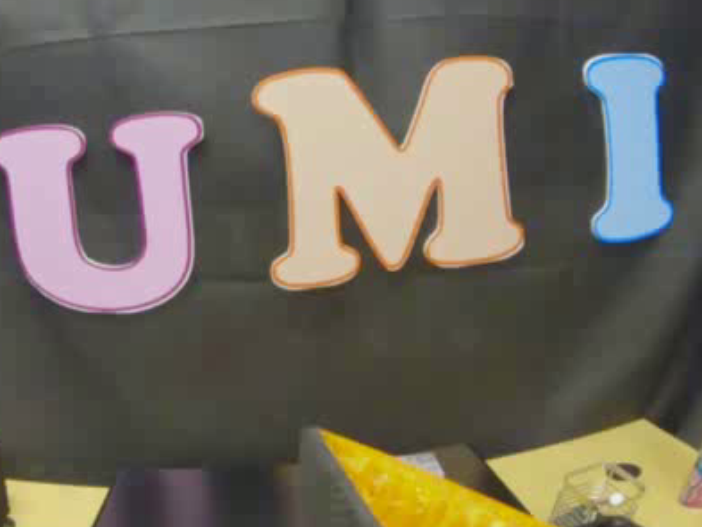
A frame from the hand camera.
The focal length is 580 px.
What depth does the camera see point (x=349, y=204) at?
(A) 1.059 m
(B) 0.752 m
B
For this image, determine the depth of point (x=161, y=297).
(A) 0.362 m
(B) 0.734 m
B
I want to know how far point (x=195, y=84) is from the camera.
(A) 0.696 m
(B) 1.189 m
A
is point (x=590, y=240) closer than 1.3 m to the camera
(A) Yes
(B) No
A
Which one is less deep in the scene, point (x=52, y=227) or point (x=493, y=449)?
(A) point (x=52, y=227)
(B) point (x=493, y=449)
A
Is point (x=197, y=281) less than 0.3 m away from where the picture was taken?
(A) No
(B) Yes
A
